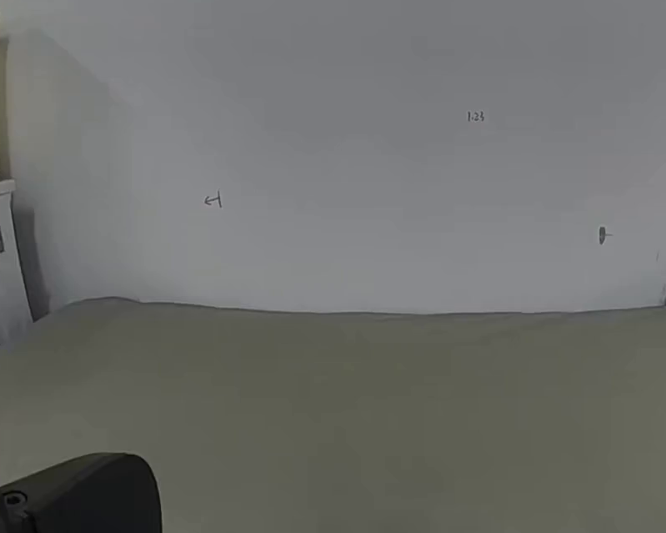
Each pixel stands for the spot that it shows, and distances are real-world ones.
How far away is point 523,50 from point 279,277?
0.805 m

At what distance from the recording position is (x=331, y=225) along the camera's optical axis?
1.133 metres

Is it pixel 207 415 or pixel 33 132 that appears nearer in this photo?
pixel 207 415

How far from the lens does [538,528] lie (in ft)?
1.460

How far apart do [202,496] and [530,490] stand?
0.409 m

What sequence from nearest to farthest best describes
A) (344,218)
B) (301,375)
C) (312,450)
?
(312,450)
(301,375)
(344,218)

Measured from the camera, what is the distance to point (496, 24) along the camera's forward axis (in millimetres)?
938

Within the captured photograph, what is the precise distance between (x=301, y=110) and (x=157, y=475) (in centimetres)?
81.6

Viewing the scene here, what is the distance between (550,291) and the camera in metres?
1.097

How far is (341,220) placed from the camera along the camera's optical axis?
112.5cm

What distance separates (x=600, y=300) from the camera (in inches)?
42.70

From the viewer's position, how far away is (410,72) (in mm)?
1003

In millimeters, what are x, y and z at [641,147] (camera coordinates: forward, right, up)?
(959, 746, 294)

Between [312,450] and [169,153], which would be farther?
[169,153]

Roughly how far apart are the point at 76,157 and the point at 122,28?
0.364 meters

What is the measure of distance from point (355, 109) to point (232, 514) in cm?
85.8

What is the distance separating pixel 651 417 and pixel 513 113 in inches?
28.48

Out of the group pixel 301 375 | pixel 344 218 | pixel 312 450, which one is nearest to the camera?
pixel 312 450

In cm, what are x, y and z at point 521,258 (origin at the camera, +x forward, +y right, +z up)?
(108.5, 45.6, 1.8)

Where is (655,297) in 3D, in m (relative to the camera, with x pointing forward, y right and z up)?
(1.058, 0.853, -0.093)

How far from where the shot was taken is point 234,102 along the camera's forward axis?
1.084 meters

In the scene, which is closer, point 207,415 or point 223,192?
point 207,415

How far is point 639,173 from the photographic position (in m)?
0.978
